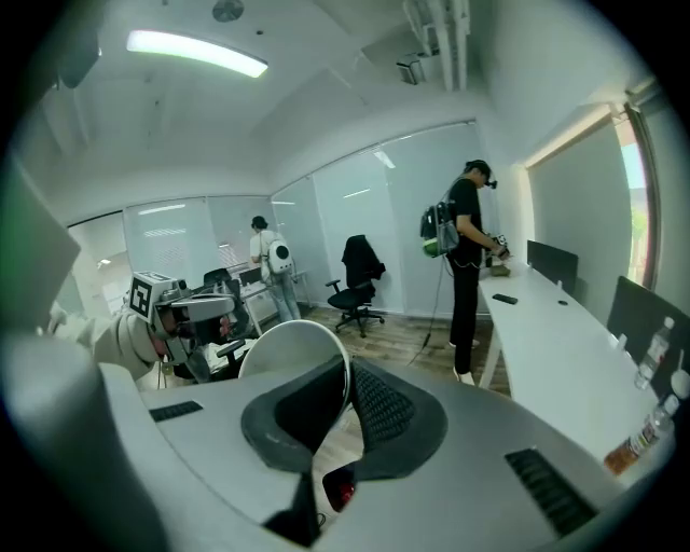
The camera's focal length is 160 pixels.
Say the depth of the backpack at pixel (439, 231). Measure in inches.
42.1 inches
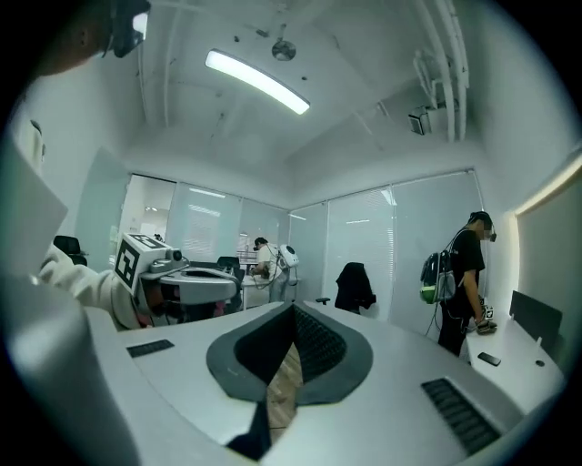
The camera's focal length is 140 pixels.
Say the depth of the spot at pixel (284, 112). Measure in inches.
76.4 inches
